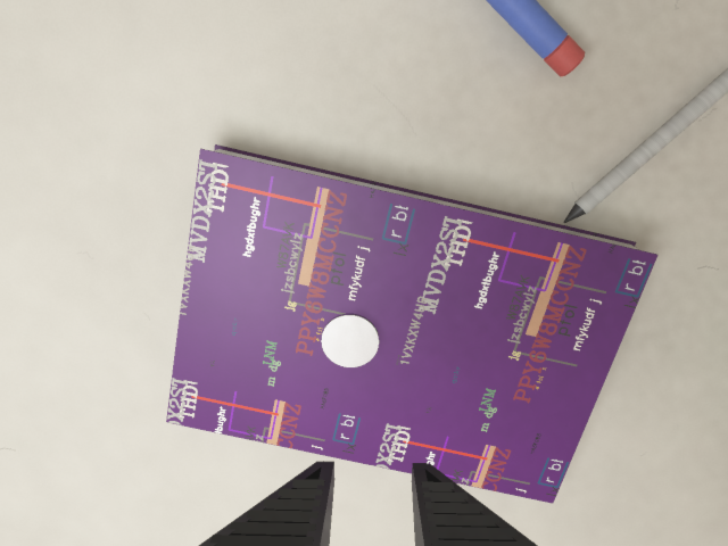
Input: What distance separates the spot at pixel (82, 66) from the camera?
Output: 220 mm
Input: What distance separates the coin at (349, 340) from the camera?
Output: 231 mm
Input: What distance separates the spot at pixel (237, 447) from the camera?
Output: 277 mm
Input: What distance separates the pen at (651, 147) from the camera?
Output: 216 mm
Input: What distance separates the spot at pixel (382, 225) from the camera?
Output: 216 mm
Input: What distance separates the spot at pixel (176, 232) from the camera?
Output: 241 mm
